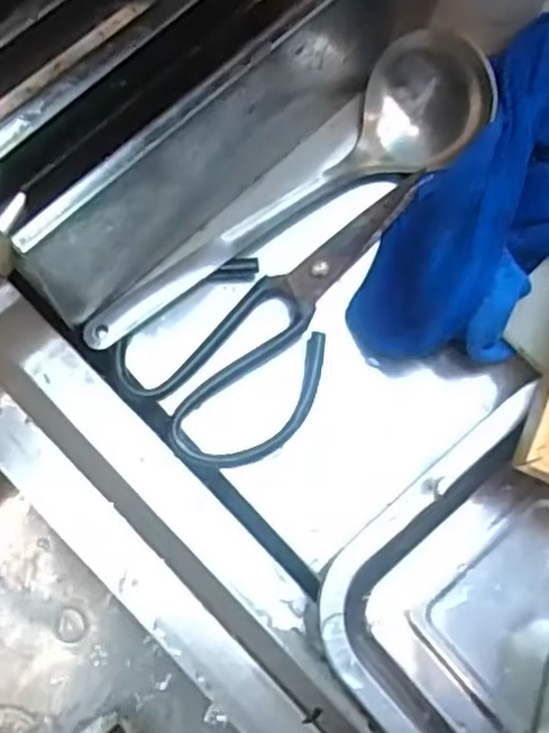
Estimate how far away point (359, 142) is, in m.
0.37
